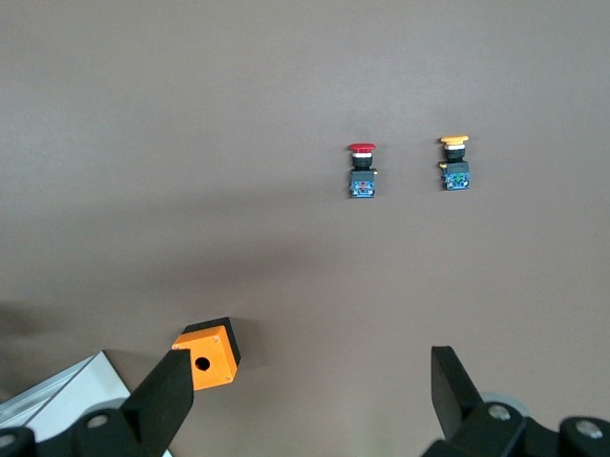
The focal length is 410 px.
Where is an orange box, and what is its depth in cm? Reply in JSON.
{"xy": [211, 344], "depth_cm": 58.1}
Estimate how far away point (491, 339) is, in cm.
65.7
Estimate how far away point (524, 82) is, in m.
0.590
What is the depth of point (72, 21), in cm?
56.2
